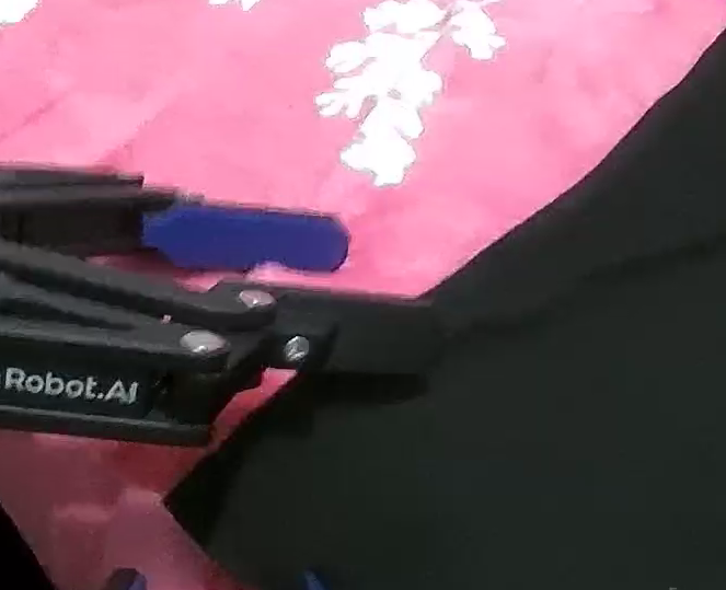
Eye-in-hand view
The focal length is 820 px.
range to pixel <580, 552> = 17.7 cm
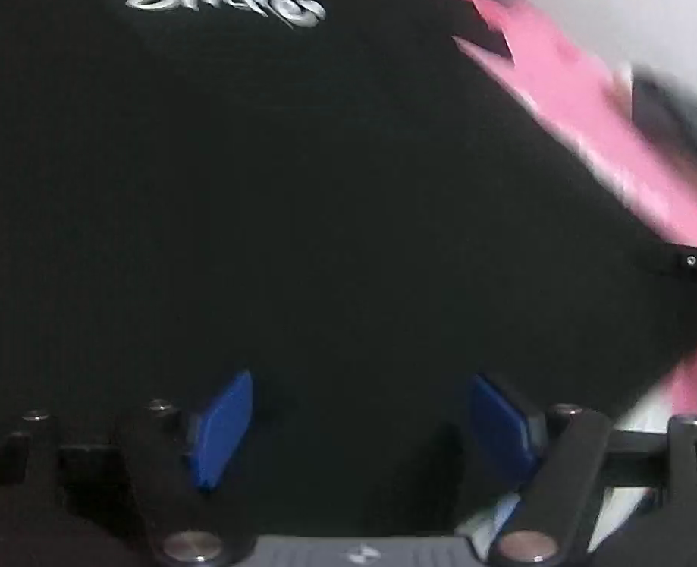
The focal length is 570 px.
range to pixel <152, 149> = 20.0 cm
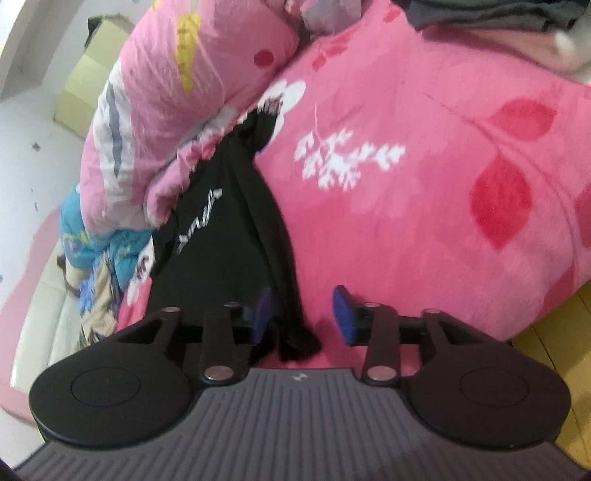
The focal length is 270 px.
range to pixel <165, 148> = 61.3 cm
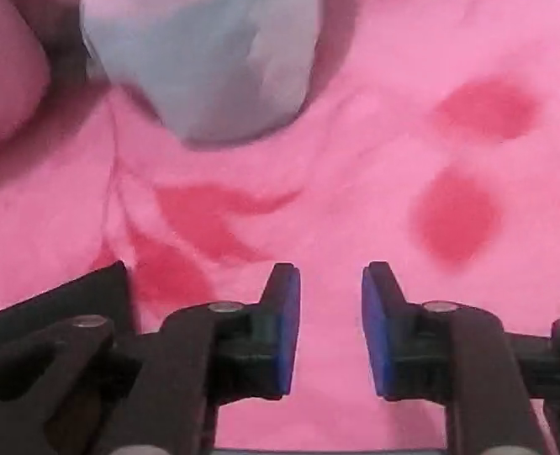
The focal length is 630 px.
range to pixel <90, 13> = 25.5 cm
